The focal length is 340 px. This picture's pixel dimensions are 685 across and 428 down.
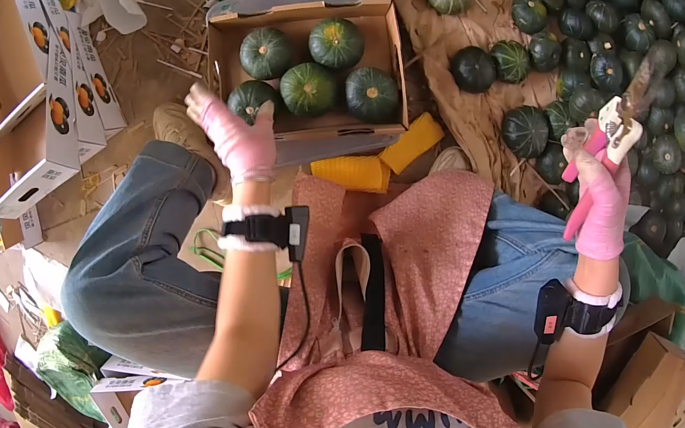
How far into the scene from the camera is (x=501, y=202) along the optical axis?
21.22 inches

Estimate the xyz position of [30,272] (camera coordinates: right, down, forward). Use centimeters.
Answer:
(-100.6, 21.3, 72.7)

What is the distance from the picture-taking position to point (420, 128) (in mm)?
646

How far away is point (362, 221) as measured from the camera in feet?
2.352

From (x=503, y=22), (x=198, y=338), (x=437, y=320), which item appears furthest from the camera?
(x=503, y=22)

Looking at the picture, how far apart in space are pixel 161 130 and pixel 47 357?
2.870 feet

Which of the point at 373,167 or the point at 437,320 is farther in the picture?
the point at 373,167

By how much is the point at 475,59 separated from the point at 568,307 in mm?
465

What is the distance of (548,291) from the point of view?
0.294 m

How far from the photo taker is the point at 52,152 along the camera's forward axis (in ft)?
1.265

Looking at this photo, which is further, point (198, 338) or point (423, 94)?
point (423, 94)

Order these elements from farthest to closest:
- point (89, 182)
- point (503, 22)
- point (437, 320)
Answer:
point (89, 182) > point (503, 22) > point (437, 320)

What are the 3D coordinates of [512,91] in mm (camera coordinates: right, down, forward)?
(382, -254, 626)

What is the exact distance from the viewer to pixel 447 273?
18.16 inches

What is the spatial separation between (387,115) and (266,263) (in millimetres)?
295

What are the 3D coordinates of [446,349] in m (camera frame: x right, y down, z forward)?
(0.149, 0.183, 0.418)

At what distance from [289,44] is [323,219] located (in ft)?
1.032

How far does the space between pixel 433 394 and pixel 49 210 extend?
1.024 meters

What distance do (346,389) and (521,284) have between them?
276mm

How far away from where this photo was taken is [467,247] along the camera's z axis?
0.485 m

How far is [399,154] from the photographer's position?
0.668 meters

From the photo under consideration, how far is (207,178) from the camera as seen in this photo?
1.834 feet
